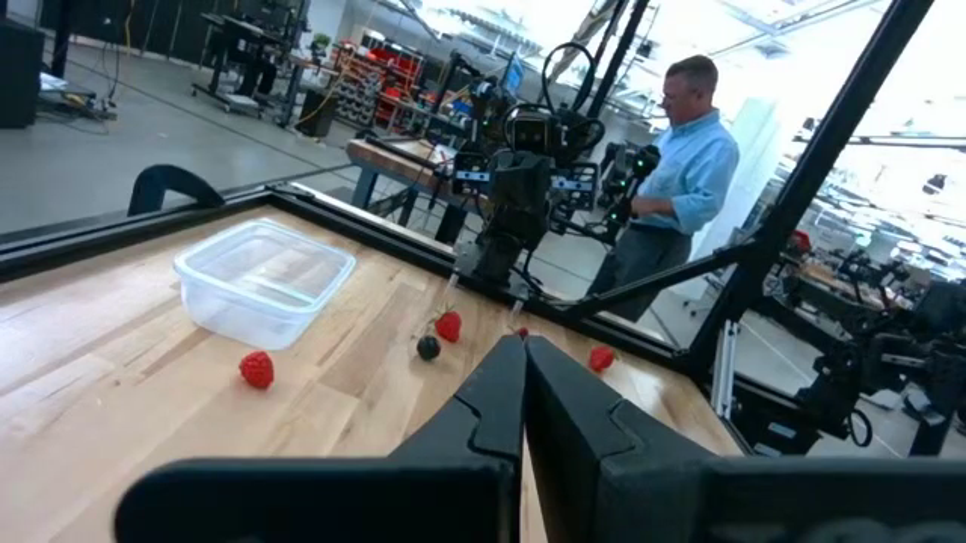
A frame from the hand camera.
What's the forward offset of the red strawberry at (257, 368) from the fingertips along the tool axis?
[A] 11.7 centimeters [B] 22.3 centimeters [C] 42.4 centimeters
[B]

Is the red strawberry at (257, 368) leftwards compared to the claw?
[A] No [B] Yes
[B]

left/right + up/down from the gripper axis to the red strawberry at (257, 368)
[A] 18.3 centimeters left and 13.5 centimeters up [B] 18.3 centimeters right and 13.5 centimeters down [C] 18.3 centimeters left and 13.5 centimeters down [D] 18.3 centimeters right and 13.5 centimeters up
[C]

